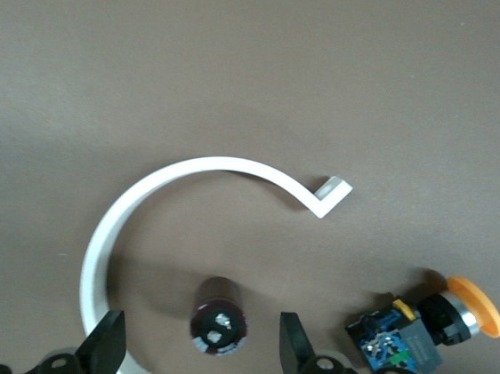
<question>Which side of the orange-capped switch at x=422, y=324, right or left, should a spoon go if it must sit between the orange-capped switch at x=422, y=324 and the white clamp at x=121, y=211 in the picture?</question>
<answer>left</answer>
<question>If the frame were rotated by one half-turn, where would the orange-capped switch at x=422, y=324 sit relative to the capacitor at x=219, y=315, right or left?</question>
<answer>left</answer>
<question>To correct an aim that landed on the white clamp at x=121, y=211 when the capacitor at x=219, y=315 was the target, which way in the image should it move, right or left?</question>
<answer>right</answer>
